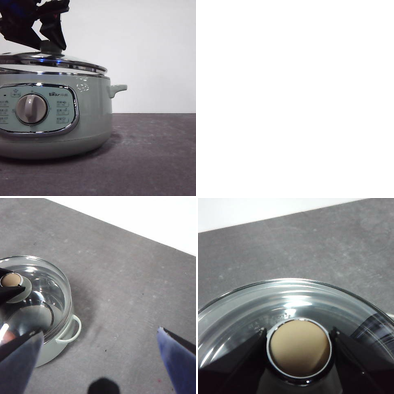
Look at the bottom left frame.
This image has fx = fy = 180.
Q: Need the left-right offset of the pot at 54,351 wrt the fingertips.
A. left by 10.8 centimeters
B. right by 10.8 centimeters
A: A
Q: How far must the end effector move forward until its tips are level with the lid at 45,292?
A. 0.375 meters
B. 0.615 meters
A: A
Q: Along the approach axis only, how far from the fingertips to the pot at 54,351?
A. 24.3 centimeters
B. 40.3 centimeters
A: A
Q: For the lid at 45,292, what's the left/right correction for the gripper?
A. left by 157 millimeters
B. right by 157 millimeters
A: A
